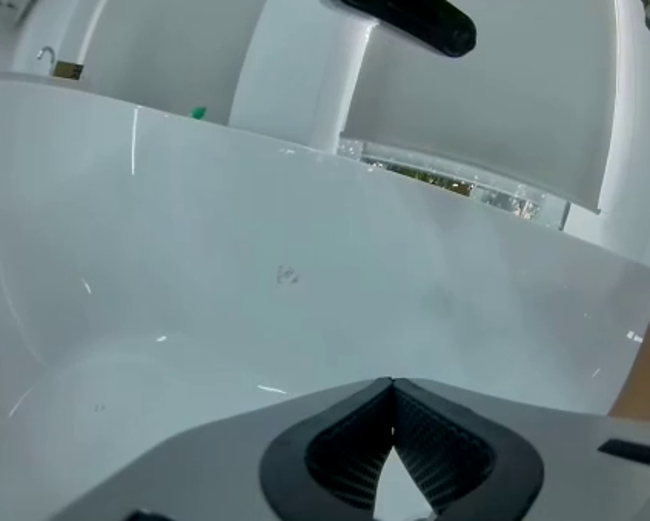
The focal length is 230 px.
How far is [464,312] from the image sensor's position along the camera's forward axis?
295 millimetres

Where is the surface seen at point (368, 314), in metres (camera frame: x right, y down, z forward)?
(0.064, 0.083, 0.347)

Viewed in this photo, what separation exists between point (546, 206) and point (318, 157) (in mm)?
823

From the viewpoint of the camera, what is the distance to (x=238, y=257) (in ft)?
1.359

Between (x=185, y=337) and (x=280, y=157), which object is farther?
(x=185, y=337)

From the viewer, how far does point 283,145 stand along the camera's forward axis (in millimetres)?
366

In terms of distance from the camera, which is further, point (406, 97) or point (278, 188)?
point (406, 97)

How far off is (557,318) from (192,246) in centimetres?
65.0

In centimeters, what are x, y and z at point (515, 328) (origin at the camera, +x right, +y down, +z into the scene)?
(28.6, 10.6, 26.8)

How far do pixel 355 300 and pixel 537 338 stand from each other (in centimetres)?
30.2

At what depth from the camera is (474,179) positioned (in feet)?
2.265

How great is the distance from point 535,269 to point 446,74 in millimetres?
508

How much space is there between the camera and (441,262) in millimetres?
299

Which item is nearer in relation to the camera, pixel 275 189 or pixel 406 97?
pixel 275 189

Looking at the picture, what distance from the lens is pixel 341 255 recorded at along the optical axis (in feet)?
1.149

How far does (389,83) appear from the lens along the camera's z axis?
0.475m

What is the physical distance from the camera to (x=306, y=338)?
0.389 metres

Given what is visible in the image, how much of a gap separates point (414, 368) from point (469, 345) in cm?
9.7

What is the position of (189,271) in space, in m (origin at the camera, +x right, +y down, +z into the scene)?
(-0.271, 0.019, 0.457)

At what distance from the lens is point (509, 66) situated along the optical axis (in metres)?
0.362

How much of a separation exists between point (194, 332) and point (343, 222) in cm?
38.2
